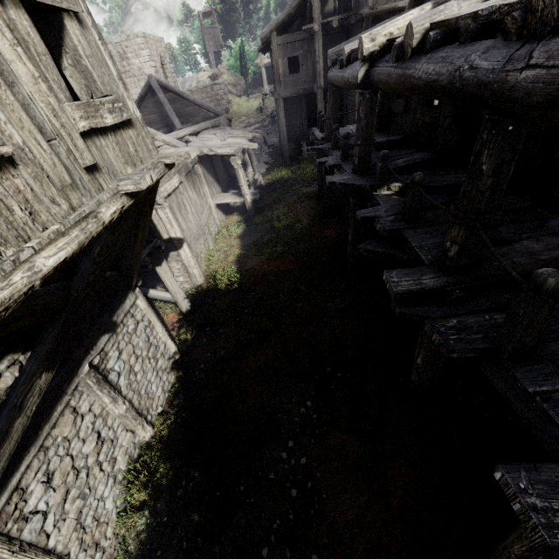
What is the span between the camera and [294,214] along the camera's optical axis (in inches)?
567

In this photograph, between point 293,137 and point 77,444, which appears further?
point 293,137

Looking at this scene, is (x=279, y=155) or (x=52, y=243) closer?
(x=52, y=243)

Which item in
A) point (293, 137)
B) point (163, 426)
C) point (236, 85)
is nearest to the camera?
point (163, 426)

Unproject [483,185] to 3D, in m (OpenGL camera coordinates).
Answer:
(2.19, 1.01, -3.00)

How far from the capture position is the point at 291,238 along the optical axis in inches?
496

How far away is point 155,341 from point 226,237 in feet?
28.8

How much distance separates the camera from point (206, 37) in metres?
55.0

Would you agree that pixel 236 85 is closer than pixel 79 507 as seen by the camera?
No

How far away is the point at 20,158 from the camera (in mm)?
2572

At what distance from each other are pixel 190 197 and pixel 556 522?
14.1m

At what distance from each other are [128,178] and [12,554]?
5.31 meters

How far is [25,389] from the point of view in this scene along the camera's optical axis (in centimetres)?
362

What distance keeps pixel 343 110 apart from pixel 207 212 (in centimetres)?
1384

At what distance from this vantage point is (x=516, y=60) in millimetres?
2436

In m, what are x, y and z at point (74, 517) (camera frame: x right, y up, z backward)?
(-3.44, -4.00, -4.69)

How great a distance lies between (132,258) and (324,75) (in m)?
18.9

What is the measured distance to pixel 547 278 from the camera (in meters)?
2.26

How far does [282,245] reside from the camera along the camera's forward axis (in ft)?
40.3

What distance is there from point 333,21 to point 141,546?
21.7 m

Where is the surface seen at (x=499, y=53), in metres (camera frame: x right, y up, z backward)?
(2.09, 2.15, -2.66)

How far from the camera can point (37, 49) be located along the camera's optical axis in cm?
298

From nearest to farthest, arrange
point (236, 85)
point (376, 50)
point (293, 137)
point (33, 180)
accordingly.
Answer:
point (33, 180) < point (376, 50) < point (293, 137) < point (236, 85)
